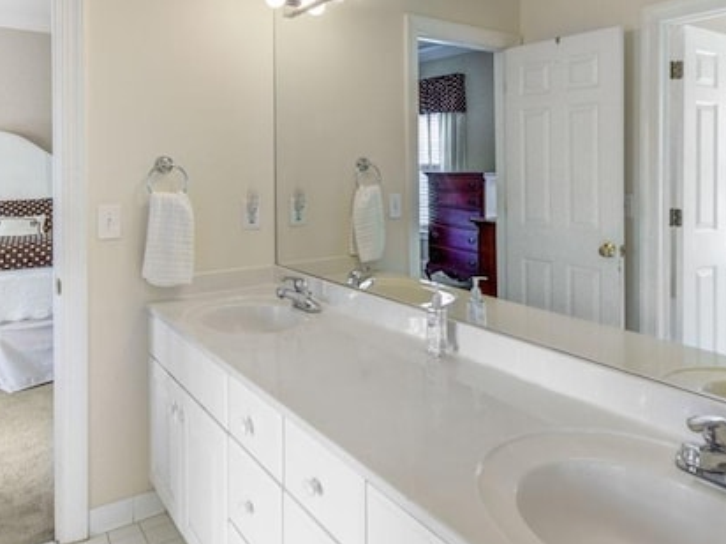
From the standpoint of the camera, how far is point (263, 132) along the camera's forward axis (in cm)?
258

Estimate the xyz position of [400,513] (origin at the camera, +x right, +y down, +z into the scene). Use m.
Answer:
(0.06, 0.36, 0.95)

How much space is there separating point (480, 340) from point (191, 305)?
1.16 meters

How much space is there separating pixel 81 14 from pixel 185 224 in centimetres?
76

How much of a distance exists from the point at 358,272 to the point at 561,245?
896 millimetres

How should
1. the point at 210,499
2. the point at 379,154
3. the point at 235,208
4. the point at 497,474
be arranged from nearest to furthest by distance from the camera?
the point at 497,474 < the point at 210,499 < the point at 379,154 < the point at 235,208

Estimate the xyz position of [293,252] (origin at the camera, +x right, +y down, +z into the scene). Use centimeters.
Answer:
(-28, -8, 259)

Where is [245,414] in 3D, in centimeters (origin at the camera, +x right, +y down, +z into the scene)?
(-28, 34, 150)

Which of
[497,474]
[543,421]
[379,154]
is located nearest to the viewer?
[497,474]

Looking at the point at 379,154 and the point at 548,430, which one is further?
the point at 379,154

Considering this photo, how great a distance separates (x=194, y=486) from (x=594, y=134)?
4.83 ft

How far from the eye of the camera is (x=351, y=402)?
1327mm

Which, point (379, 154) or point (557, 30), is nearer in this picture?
point (557, 30)

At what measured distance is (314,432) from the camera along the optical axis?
1.18 m

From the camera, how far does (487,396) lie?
1361 mm

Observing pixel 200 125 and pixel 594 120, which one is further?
pixel 200 125

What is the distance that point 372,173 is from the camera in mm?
2197

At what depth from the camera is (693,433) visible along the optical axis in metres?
1.10

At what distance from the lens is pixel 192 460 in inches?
74.4

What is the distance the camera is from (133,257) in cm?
231

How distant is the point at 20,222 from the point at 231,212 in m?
3.29

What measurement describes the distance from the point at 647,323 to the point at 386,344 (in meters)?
0.75

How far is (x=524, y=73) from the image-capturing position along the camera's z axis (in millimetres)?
1550
